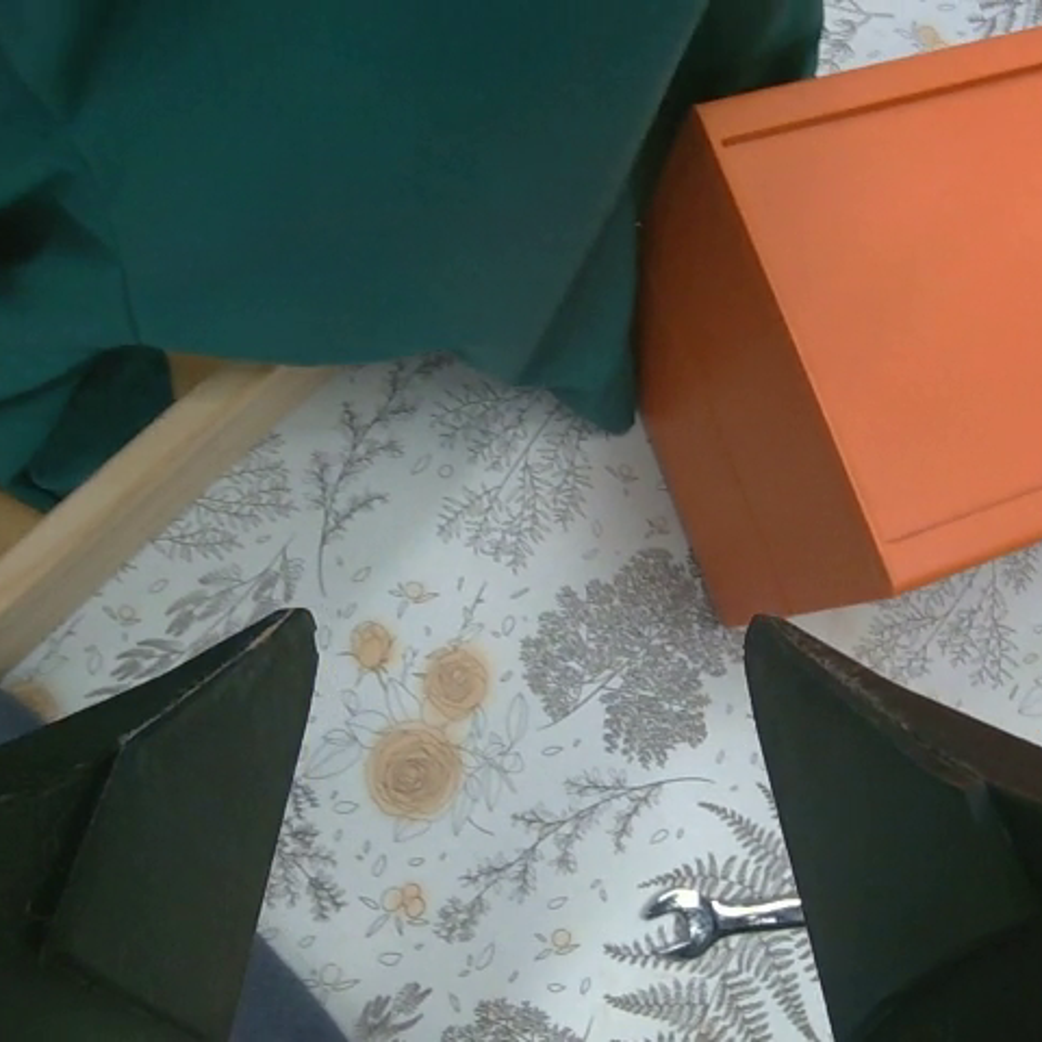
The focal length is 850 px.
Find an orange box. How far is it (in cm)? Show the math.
Location: (947, 276)
Opposite edges: (911, 59), (1023, 543)
Span in the image = √((1023 − 911)² + (543 − 59)²) = 497 px
Physical span ≈ 16.2 cm
Distance from the camera = focal length × physical span / span in the image = 850 × 16.2 / 497 = 27.7 cm
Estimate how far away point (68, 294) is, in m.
0.268
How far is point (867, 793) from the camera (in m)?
0.096
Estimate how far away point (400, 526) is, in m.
0.376
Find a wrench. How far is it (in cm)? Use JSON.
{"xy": [706, 917], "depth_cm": 36.2}
